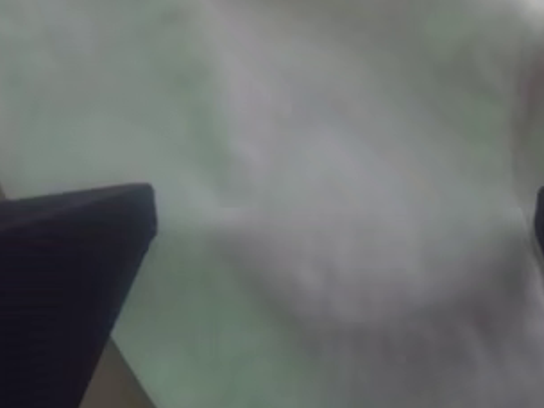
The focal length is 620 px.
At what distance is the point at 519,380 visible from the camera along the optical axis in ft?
0.44

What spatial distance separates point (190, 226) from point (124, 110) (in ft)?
0.10

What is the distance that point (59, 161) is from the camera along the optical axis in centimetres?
14.3

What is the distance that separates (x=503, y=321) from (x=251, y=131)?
0.07 metres

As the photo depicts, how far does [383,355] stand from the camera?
0.14 m

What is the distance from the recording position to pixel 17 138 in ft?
0.49

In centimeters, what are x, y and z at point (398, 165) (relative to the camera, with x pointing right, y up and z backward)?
(2.8, 0.8, -13.6)

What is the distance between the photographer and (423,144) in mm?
135

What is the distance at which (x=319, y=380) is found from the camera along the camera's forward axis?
0.14 m

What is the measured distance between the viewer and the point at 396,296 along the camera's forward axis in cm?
13.6

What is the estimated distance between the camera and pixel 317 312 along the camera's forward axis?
0.14 m

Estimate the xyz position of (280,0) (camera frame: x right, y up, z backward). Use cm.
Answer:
(0.1, 4.6, -13.4)

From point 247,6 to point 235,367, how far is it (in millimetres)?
84

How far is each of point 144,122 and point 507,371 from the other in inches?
3.98

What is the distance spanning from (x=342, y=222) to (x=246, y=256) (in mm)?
23

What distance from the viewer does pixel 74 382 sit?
9.2 cm

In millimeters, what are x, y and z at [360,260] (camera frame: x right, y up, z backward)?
(19, -13, -136)
